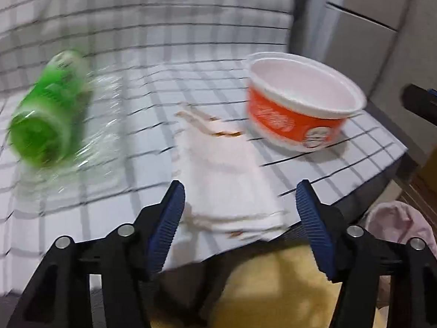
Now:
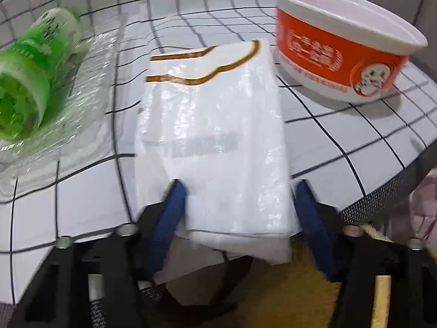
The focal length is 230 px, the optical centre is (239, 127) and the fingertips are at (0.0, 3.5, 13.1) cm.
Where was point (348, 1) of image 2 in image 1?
[310, 66]
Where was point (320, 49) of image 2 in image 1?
[277, 117]
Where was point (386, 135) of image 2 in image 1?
[330, 174]
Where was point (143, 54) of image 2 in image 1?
[143, 107]
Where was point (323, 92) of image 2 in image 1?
[281, 144]
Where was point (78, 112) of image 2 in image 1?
[97, 151]
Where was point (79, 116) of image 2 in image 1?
[98, 155]
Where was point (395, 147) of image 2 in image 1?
[336, 183]
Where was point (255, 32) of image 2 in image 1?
[230, 89]
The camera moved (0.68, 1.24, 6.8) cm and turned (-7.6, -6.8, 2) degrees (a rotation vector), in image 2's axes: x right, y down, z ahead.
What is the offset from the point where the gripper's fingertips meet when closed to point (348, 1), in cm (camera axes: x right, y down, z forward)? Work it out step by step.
Match in image 1: (310, 66)
Lens distortion: too large to triangulate
Estimated depth ≈ 20.6 cm
Right of the camera ≈ 12.1 cm
Down from the camera ≈ -14.0 cm
From the fingertips = (right, down, depth) - fingertips = (12.1, -14.0, 20.6) - (0.0, 3.5, 13.1) = (12.1, -17.5, 7.5) cm
Would the fingertips close on that exact spot? no
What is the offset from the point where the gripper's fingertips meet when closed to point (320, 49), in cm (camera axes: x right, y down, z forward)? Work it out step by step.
Match in image 1: (277, 117)
Lens distortion: too large to triangulate
Estimated depth ≈ 14.6 cm
Right of the camera ≈ 5.6 cm
Down from the camera ≈ -5.4 cm
From the fingertips = (right, down, depth) - fingertips = (5.6, -5.4, 14.6) - (0.0, 3.5, 13.1) = (5.6, -8.9, 1.5) cm
Would the fingertips close on that exact spot? no
